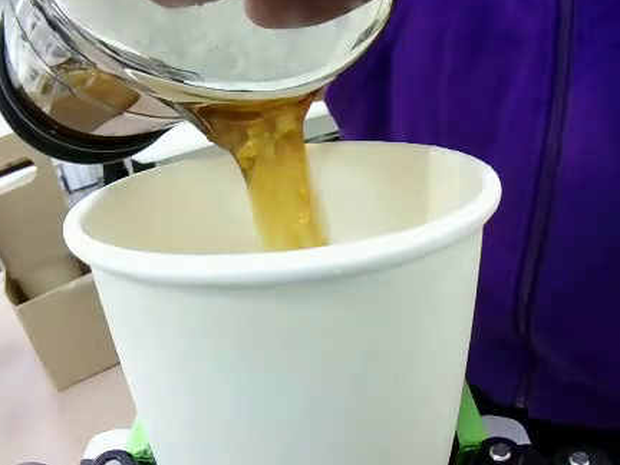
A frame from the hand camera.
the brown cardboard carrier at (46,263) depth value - 46.6 cm
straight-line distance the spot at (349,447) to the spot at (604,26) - 22.4 cm
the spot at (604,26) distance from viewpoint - 20.3 cm
